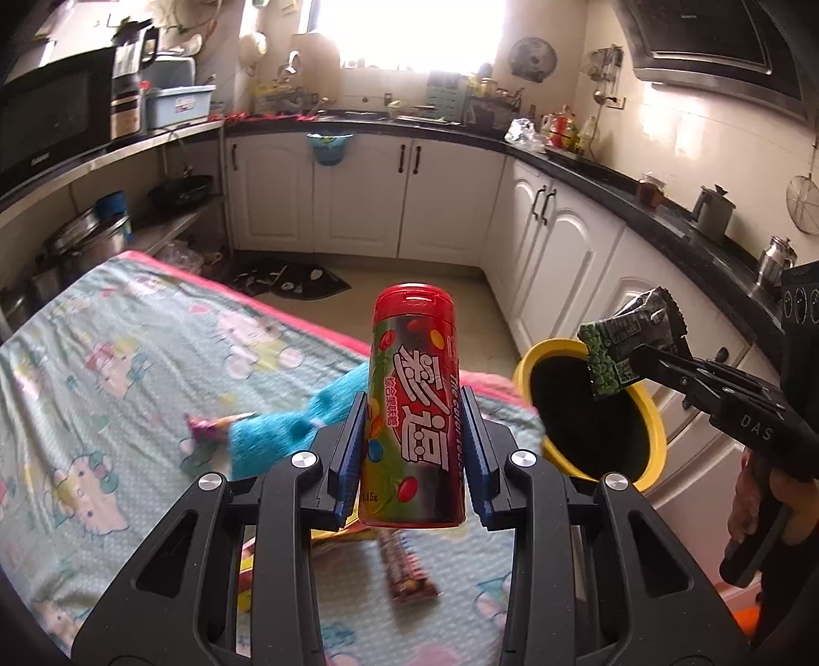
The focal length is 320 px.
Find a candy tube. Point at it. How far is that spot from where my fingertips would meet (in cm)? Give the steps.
Where the fingertips would meet: at (408, 408), depth ≈ 13.1 cm
Candy tube: at (414, 404), depth ≈ 9.8 cm
Ahead = object depth - fingertip depth = 9.8 - 13.1 = -3.3 cm
Right of the fingertips ≈ 0.2 cm
Down from the fingertips ≈ -1.0 cm
Total distance = √(ahead² + right² + down²) = √((-3.3)² + 0.2² + (-1.0)²) = 3.5 cm
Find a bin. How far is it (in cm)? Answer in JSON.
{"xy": [657, 436], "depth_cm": 34.1}
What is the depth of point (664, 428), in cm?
40.2
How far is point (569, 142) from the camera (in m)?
1.237
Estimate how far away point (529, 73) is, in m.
1.300
